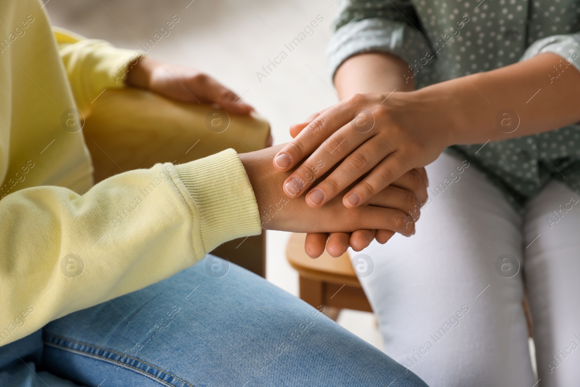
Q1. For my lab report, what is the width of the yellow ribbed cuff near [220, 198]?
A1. 0.080 meters

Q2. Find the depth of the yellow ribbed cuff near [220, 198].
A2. About 0.587 meters.

